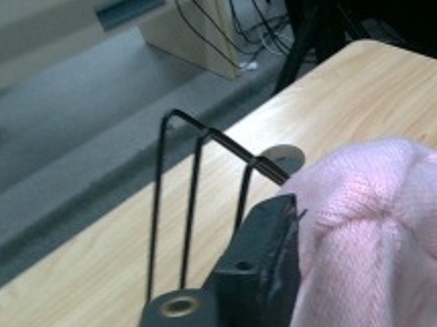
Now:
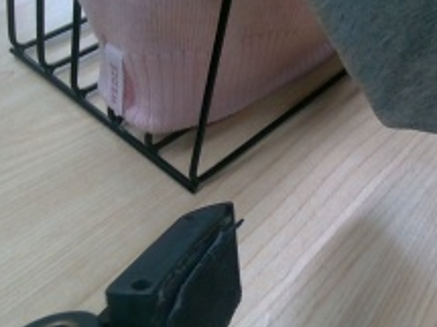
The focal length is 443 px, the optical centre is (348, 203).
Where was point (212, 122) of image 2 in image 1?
out of view
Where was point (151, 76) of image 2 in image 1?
out of view
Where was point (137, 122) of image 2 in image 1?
out of view
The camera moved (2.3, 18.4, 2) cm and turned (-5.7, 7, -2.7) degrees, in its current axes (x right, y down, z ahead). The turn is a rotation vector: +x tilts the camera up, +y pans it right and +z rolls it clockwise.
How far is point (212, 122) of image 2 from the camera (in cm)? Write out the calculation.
Match in image 1: out of view, so can't triangulate
Depth by eye ≈ 23.6 cm
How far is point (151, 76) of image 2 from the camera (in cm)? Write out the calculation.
Match in image 1: out of view, so can't triangulate
Depth by eye ≈ 18.8 cm
